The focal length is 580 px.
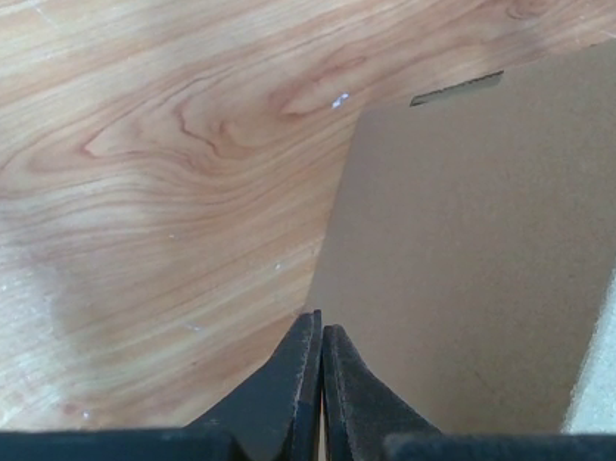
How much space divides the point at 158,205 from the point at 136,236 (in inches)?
0.63

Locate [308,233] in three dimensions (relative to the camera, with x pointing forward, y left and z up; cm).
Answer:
(26.7, 0.0, -0.2)

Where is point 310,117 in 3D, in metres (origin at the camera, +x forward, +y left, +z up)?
(0.261, -0.001, 0.051)

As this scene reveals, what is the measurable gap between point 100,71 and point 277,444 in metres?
0.202

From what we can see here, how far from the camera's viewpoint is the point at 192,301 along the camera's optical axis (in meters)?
0.255

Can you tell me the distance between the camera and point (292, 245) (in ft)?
0.871

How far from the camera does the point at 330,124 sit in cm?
26.4

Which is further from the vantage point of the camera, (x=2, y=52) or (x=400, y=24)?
(x=400, y=24)

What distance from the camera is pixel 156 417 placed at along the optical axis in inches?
10.09

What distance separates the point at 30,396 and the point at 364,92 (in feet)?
0.646

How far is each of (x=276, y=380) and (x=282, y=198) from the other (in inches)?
6.63

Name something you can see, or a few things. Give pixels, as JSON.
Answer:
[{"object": "cardboard panel", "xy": [492, 236]}]

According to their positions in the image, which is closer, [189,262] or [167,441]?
[167,441]

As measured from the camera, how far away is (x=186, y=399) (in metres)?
0.259

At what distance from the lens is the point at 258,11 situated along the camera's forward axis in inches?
9.78

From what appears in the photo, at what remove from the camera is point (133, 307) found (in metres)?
0.247

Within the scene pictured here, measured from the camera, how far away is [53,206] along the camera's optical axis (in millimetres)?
233

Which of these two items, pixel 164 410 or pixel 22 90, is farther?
pixel 164 410
